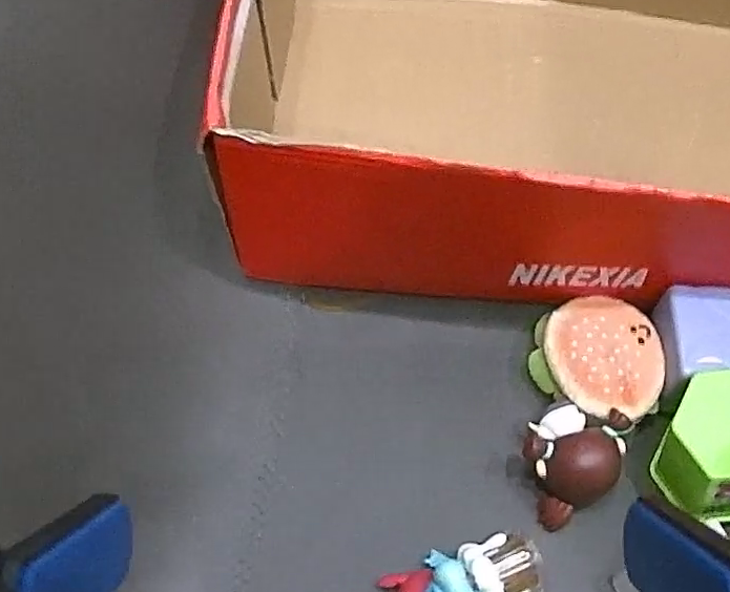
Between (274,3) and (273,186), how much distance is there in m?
0.130

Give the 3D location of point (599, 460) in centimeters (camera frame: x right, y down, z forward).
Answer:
(8.9, 6.3, 28.3)

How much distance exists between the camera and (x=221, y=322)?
32.2 cm

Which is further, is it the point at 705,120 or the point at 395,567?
the point at 705,120

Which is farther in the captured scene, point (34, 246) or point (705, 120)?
point (705, 120)

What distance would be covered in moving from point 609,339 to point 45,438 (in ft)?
0.718

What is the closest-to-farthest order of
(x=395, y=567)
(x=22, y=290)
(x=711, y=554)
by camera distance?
(x=711, y=554), (x=22, y=290), (x=395, y=567)

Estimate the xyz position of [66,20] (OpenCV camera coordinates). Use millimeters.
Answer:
(-106, -98, 251)

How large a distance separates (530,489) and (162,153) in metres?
0.206

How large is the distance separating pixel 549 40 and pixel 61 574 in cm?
39.3

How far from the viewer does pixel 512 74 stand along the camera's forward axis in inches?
16.11

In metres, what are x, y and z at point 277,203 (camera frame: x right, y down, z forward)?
(-0.033, -0.034, 0.286)

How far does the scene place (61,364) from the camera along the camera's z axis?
0.821ft

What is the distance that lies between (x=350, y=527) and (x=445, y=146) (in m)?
0.197

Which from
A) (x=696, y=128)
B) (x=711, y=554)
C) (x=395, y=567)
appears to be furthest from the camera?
(x=696, y=128)

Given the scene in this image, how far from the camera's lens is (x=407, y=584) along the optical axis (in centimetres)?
27.3

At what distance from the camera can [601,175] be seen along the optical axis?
386 millimetres

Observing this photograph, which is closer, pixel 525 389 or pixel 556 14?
pixel 525 389

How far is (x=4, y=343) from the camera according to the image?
0.224m

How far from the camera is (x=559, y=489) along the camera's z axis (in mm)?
287

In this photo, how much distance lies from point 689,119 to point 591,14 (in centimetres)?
8.6

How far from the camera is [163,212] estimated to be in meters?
0.313

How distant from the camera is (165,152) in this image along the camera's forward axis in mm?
318
